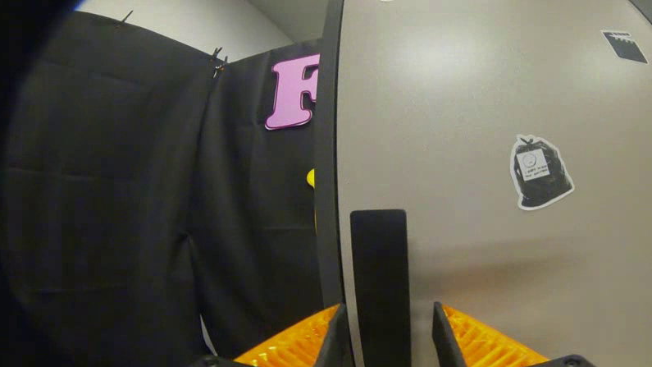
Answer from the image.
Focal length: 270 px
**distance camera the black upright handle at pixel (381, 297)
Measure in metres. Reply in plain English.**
Measured from the camera, the black upright handle at pixel (381, 297) is 0.147m away.

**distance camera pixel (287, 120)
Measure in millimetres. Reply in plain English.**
From the viewpoint of this photo, pixel (287, 120) is 882mm away.

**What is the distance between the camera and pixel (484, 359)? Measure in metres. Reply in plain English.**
The camera is separated from pixel (484, 359) by 0.067m.

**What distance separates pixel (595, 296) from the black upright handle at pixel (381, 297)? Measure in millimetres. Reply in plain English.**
The 3D distance between pixel (595, 296) and the black upright handle at pixel (381, 297) comes to 164mm.

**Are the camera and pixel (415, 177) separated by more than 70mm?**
Yes.

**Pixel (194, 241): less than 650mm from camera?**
No.

